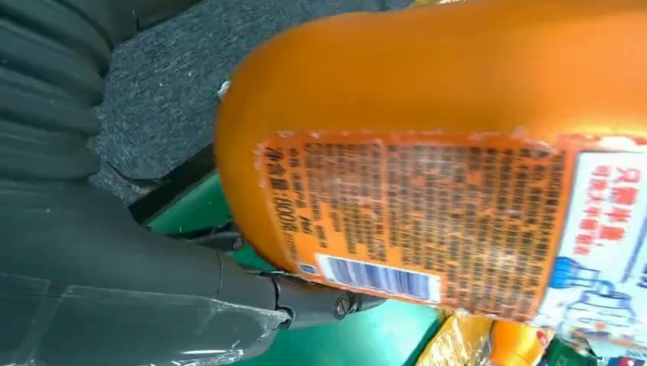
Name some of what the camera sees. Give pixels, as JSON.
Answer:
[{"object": "bottle", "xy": [458, 114]}]

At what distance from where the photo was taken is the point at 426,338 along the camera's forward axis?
386 millimetres
